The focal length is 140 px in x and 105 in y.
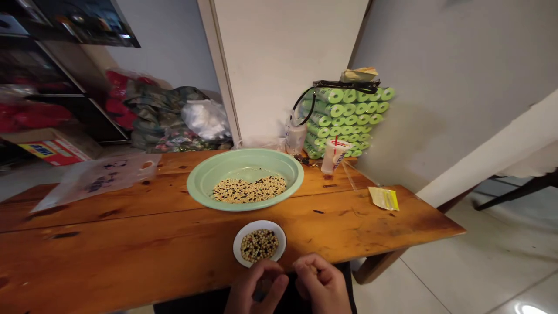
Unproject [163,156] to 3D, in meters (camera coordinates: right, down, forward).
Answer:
(-0.593, -0.012, 0.682)

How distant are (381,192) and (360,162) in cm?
32.3

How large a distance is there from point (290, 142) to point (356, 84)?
366 millimetres

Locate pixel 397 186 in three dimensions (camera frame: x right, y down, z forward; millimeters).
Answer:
(450, 144, 540)

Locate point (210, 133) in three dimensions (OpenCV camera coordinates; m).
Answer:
(-0.539, -0.249, 1.027)

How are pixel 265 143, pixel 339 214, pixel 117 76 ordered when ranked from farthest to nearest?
pixel 117 76 → pixel 265 143 → pixel 339 214

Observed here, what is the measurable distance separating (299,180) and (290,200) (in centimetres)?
10.8

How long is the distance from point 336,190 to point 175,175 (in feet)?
2.085

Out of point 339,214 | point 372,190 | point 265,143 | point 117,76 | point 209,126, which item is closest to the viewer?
point 339,214

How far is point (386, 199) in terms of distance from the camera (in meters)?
0.468

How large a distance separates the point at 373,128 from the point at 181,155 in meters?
0.977

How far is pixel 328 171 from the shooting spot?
593 millimetres

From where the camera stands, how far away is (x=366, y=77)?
0.478 meters

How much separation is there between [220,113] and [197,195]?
0.911 m

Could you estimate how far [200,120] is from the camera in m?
0.967

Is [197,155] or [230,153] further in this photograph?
[197,155]

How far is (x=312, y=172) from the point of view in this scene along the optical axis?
59.8cm

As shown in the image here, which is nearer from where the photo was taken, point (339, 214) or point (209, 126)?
point (339, 214)

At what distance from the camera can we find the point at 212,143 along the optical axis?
1.173 meters

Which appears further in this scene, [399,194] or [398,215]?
[399,194]

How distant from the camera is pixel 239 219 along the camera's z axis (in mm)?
389

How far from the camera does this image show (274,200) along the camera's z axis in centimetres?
33.8

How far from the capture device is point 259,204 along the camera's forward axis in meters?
0.332
